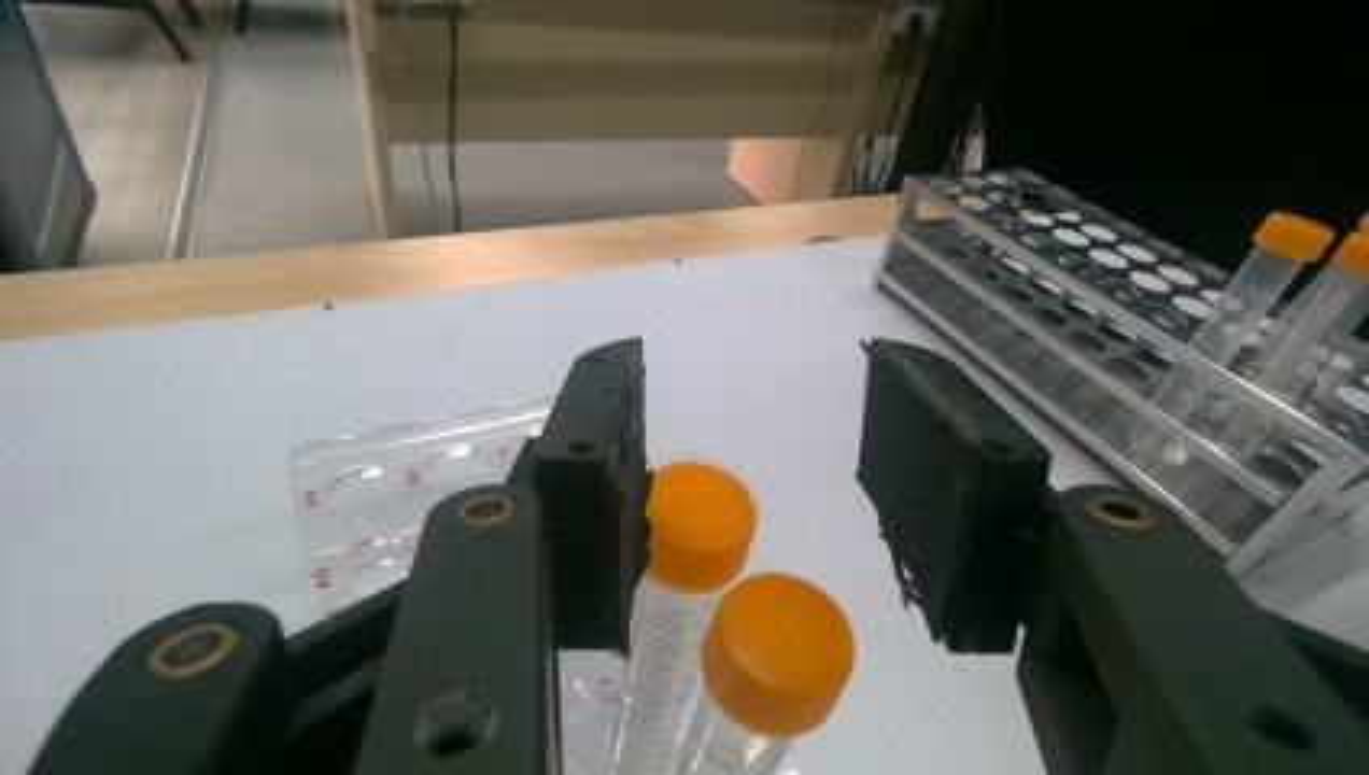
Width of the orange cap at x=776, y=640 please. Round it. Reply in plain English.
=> Measured across, the orange cap at x=776, y=640 comes to 2 cm.
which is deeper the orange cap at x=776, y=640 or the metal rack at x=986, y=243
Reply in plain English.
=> Out of the orange cap at x=776, y=640 and the metal rack at x=986, y=243, the one further from the camera is the metal rack.
